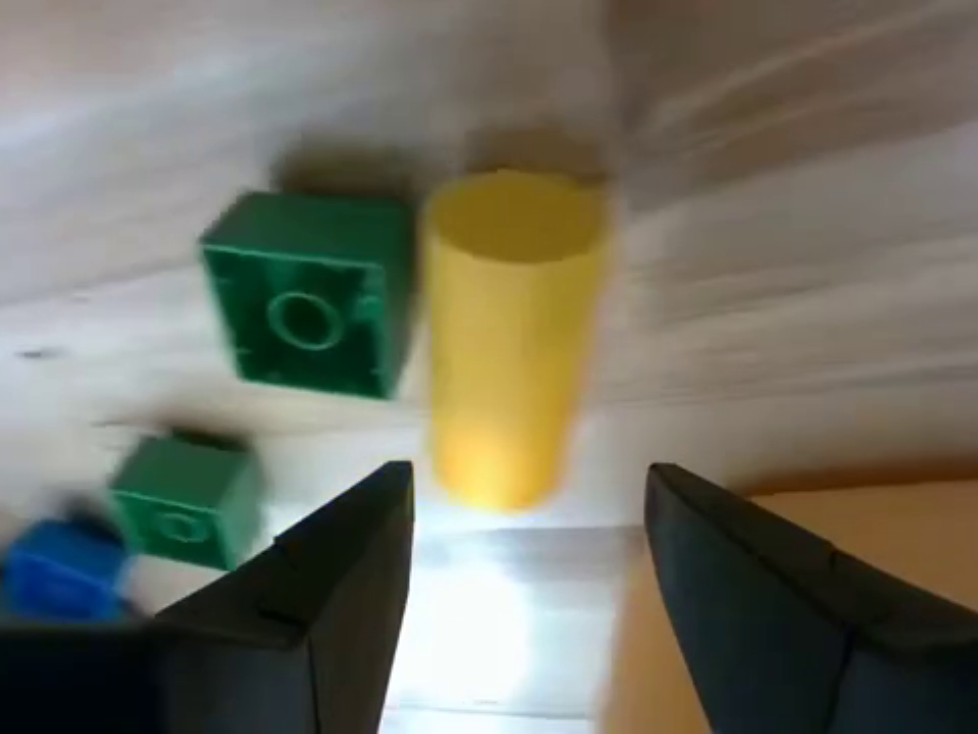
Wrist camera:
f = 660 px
Input: Tell me if the tool tip is pointed at the long yellow block near (506, 329) with no more than 1 cm of miss. (yes/no)
Output: No.
Input: Looking through the wrist camera, do I go up or down to face the blue block near (64, 565) head-on? Reply in plain English.
Output: In the camera picture, the vertical way to aim at the blue block near (64, 565) is down.
Input: Horizontal alignment with the blue block near (64, 565) requires moving which way, left or right? Reply in plain English.
Output: Relative to the end effector, the blue block near (64, 565) falls on the left.
